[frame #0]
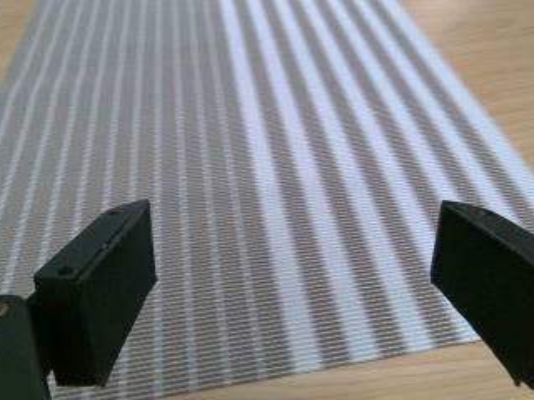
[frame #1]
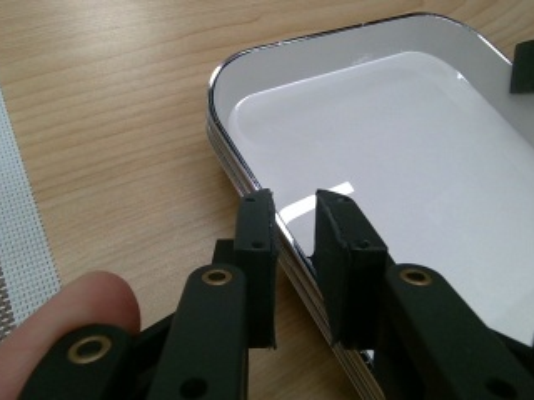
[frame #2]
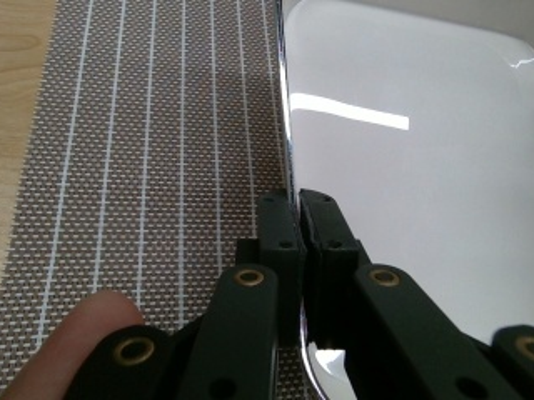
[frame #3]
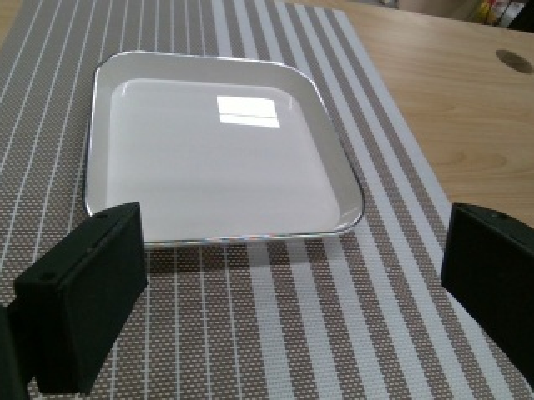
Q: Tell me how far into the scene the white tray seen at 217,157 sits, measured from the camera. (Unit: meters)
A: 0.227 m
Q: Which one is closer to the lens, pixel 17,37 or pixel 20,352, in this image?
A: Pixel 20,352
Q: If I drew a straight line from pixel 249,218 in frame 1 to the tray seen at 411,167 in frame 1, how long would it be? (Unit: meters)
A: 0.112 m
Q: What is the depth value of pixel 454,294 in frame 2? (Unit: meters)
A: 0.132 m
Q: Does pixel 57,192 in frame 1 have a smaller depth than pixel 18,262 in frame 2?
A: No
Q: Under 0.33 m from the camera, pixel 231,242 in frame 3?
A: Yes
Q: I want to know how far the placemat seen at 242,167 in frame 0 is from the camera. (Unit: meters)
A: 0.193 m
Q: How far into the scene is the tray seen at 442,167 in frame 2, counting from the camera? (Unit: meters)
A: 0.151 m
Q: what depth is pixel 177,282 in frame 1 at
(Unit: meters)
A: 0.124 m
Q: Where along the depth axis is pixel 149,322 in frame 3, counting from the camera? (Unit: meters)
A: 0.159 m
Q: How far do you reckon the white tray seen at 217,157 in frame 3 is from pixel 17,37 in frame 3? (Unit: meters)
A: 0.170 m
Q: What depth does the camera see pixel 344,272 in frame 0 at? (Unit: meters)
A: 0.160 m
